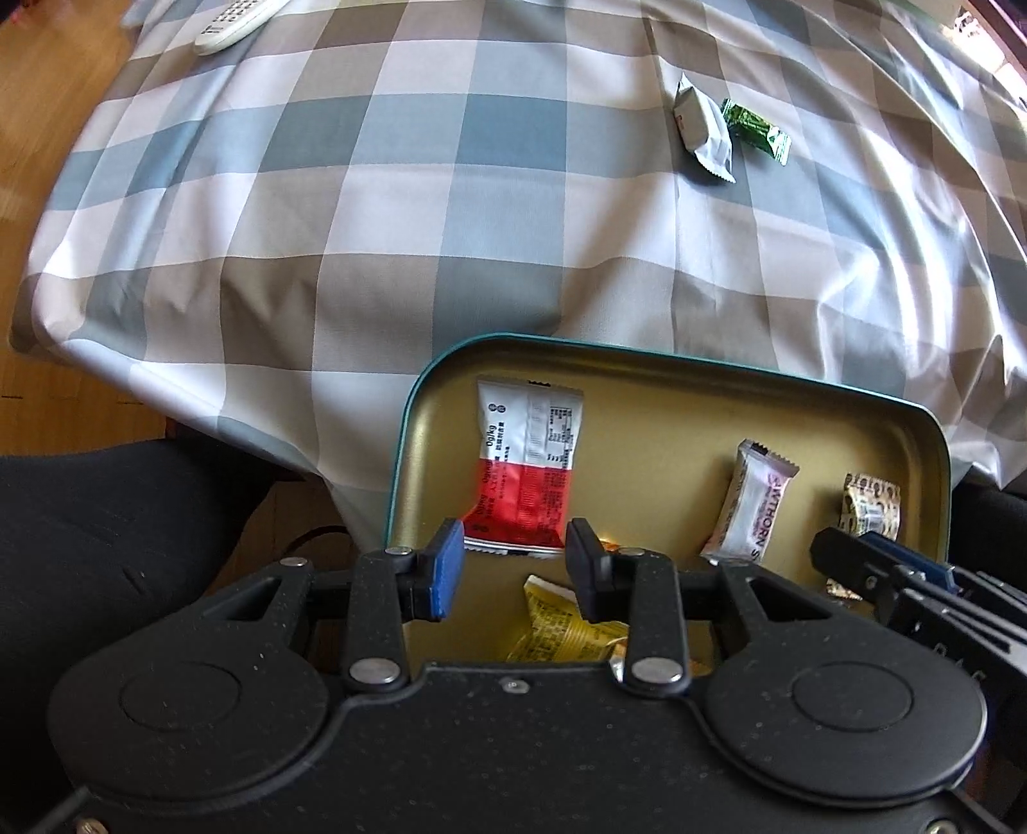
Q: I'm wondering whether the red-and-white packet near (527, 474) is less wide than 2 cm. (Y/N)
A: N
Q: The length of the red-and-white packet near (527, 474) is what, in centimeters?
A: 7.4 cm, roughly.
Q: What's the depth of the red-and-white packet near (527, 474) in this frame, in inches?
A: 7.8 in, roughly.
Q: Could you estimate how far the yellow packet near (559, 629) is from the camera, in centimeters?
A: 18.2 cm.
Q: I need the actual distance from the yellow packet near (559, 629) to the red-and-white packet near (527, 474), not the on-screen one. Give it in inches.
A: ~2.6 in
